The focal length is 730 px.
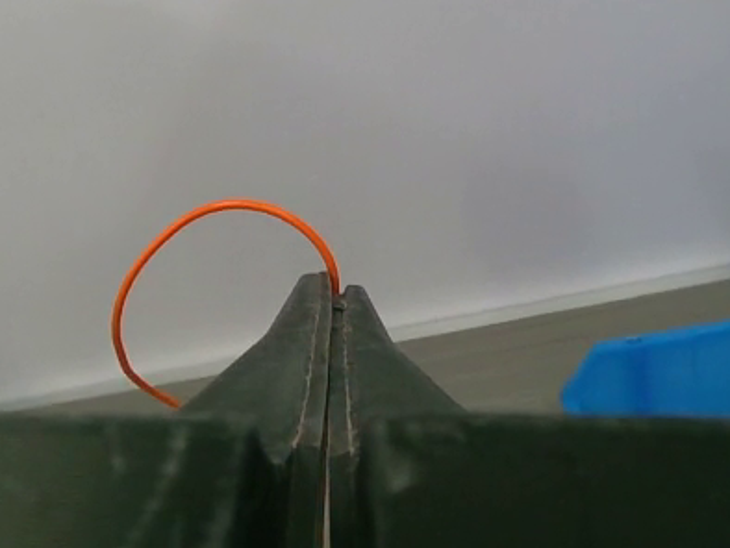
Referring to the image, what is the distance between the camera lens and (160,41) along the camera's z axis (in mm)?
645

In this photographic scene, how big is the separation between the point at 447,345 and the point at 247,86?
0.35m

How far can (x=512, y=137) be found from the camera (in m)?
0.71

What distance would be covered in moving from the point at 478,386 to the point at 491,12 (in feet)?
1.20

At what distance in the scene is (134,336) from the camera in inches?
34.97

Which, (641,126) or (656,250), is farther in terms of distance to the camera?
(656,250)

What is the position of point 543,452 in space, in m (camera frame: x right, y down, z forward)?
(0.008, 0.008, 0.035)

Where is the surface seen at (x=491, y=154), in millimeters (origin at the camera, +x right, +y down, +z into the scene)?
(126, -120, 721)

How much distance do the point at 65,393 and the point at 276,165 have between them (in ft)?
1.43

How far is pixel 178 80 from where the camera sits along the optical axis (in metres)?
0.67

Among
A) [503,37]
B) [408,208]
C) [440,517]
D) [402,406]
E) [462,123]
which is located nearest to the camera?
[440,517]

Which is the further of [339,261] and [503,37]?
[339,261]

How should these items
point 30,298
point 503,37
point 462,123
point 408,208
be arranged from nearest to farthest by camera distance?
point 503,37 < point 462,123 < point 408,208 < point 30,298

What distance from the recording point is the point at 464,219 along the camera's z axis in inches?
30.41

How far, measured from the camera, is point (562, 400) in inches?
25.35

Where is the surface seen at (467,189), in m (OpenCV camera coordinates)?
(0.106, -0.088, 0.748)

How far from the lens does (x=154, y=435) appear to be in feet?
0.11

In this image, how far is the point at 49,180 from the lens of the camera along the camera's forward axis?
744mm

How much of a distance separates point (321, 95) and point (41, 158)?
0.30 meters

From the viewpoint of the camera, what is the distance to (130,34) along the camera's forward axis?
64.0cm

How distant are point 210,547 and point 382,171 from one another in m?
0.71

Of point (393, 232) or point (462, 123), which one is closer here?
point (462, 123)

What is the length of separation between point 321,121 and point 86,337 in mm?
425
